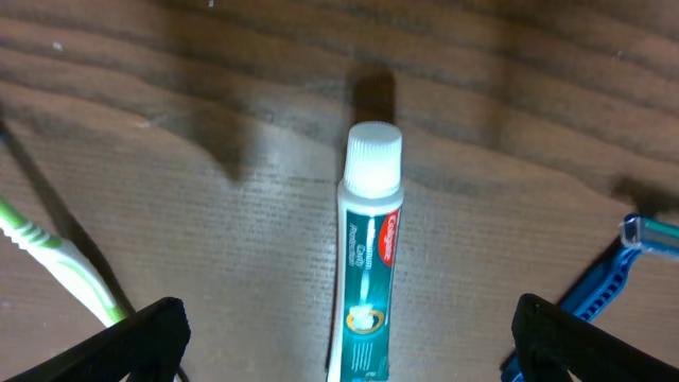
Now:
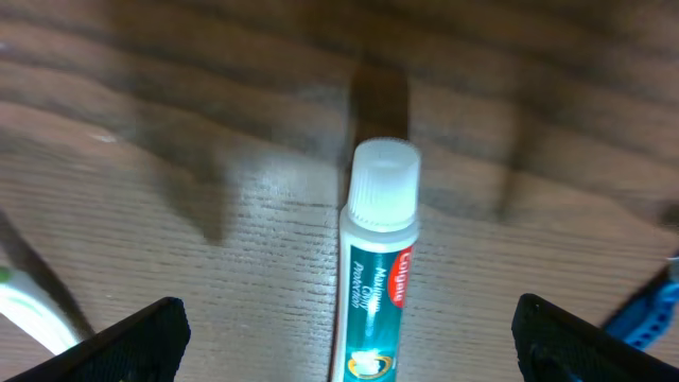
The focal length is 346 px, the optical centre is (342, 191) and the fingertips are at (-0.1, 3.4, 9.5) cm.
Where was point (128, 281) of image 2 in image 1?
[157, 250]
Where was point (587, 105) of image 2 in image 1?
[544, 93]
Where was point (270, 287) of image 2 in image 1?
[279, 253]
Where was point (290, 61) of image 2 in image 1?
[296, 58]
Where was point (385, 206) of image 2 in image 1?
[374, 176]
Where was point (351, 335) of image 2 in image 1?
[349, 294]
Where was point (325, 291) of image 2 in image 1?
[327, 258]
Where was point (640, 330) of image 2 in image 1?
[600, 290]
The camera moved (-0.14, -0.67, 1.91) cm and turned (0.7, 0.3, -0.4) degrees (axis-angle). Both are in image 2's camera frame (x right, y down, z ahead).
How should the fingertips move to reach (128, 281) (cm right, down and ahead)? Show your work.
Match in image 1: (157, 250)
Lens distortion: small
With the camera's turn undone = (157, 250) rotated by (-0.7, -0.3, 0.4) degrees = (154, 253)
Disparity in y = 253 - 281 = -28 px
Pixels from centre = 253 - 191 = 62 px
Depth = (focal length · move down - pixels from centre · move ahead) / disparity = (346 · (-0.67) - 62 · 1.91) / (-28) = (-231.82 - 118.42) / (-28) = -350.24 / (-28) = 12.5 cm
Right of the camera = (x - centre x) · depth / focal length = (128 - 342) · 12.5 / 346 = -7.7 cm
Down from the camera = (y - centre y) · depth / focal length = (281 - 191) · 12.5 / 346 = 3.3 cm
From the fingertips = (right, down, depth) - fingertips = (-7.7, 3.3, 12.5) - (-0.1, 3.4, 9.5) = (-7.6, -0.1, 3.0) cm
Between the fingers? no
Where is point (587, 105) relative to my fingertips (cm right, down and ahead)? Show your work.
Match in image 1: (544, 93)
Lens distortion: small
With the camera's turn undone = (544, 93) rotated by (-0.7, -0.3, 0.4) degrees = (542, 99)
Disparity in x = 542 - 587 = -45 px
Pixels from centre = 542 - 342 = 200 px
Depth = (focal length · move right - pixels from centre · move ahead) / disparity = (346 · (-0.14) - 200 · 1.91) / (-45) = (-48.44 - 382) / (-45) = -430.44 / (-45) = 9.6 cm
Right of the camera = (x - centre x) · depth / focal length = (587 - 342) · 9.6 / 346 = 6.8 cm
Down from the camera = (y - centre y) · depth / focal length = (105 - 191) · 9.6 / 346 = -2.4 cm
From the fingertips = (right, down, depth) - fingertips = (6.8, -2.4, 9.6) - (-0.1, 3.4, 9.5) = (6.9, -5.8, 0.1) cm
Between the fingers? no
